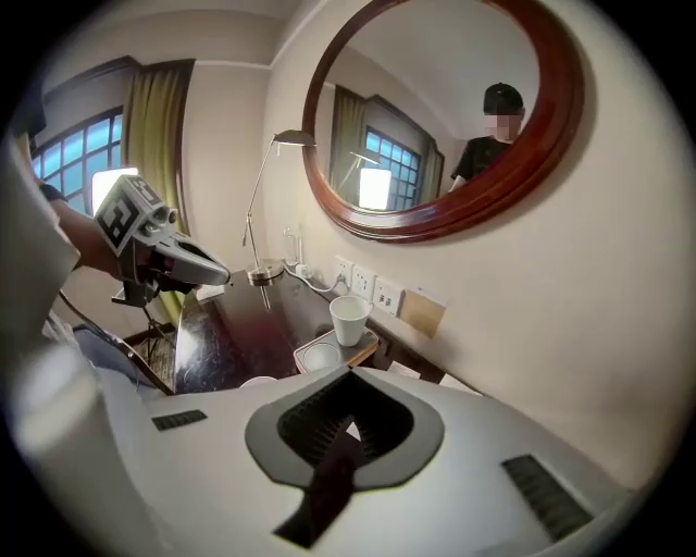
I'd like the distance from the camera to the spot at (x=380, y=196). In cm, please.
35.5 cm.
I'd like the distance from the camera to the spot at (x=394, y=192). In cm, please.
32.4 cm.
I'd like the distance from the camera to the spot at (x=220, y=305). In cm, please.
50.6 cm.
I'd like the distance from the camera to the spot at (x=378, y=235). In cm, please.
37.8 cm.
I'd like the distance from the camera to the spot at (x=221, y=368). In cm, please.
30.7 cm.
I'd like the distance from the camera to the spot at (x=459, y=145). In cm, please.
19.8 cm.
